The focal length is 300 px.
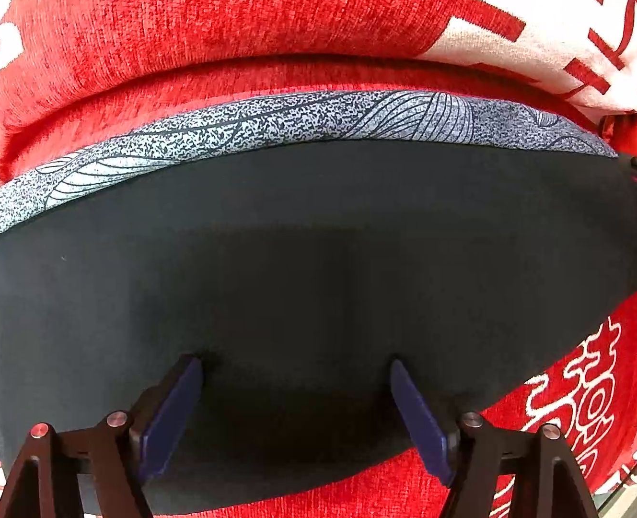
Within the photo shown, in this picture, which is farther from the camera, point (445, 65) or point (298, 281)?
point (445, 65)

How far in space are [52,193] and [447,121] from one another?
293 millimetres

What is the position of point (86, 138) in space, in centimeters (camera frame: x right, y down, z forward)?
(-19.7, -11.0, 18.2)

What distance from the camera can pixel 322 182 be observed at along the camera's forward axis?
16.6 centimetres

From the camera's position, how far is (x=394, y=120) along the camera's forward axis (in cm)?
17.6

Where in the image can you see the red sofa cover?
(246, 16)

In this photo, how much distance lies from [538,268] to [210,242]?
0.21 metres

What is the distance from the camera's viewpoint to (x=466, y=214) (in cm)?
16.6

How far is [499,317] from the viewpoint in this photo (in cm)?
14.6

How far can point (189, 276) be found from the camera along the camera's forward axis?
146 millimetres

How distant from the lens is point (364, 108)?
174 millimetres

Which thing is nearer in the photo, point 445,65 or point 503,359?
point 503,359

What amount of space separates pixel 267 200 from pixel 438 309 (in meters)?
0.11

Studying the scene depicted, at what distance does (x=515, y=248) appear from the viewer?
16.2 cm

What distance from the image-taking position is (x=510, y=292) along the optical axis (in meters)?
0.15

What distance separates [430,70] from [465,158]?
109 mm

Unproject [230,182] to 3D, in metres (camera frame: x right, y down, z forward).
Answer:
(-0.050, -0.045, 0.163)

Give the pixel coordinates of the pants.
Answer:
(294,279)
